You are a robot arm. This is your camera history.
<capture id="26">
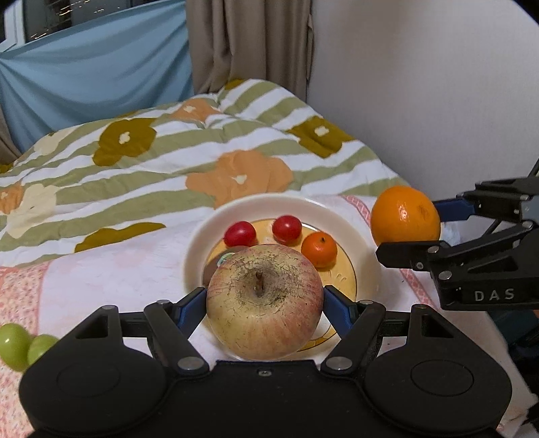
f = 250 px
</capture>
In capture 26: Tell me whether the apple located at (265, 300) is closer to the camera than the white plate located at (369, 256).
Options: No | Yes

Yes

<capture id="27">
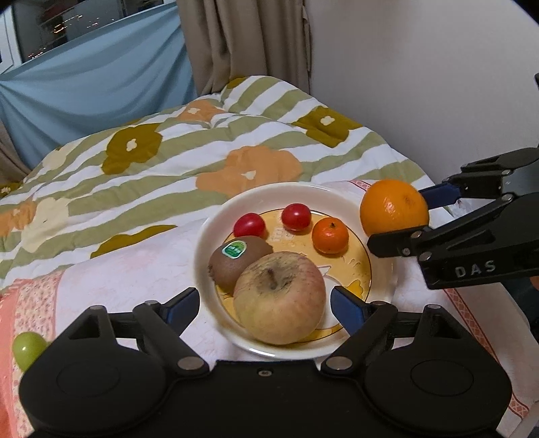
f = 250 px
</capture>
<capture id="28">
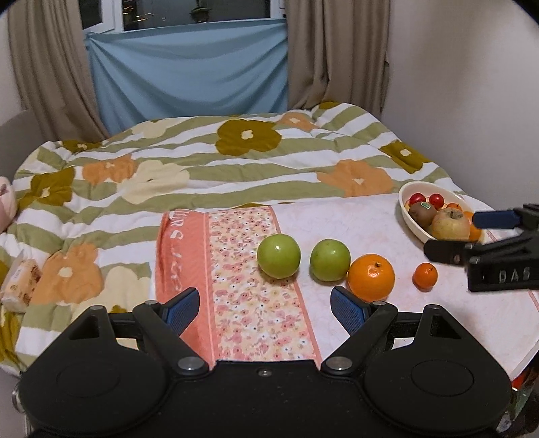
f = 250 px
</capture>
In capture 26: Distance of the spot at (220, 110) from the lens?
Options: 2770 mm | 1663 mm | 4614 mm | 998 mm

998 mm

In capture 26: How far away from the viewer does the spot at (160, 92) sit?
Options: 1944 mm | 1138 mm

1138 mm

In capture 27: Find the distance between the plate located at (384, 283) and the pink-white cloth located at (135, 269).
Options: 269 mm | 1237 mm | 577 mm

269 mm

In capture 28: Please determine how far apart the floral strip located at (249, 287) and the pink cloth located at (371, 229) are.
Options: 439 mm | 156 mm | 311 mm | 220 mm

220 mm

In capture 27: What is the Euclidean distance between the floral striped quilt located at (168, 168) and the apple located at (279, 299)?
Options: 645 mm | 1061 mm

645 mm

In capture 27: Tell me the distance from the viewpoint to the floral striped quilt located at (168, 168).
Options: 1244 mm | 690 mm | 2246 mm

690 mm

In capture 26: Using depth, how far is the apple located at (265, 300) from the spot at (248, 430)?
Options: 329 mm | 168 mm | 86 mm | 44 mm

86 mm

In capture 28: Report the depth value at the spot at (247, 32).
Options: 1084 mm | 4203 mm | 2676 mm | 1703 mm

1084 mm

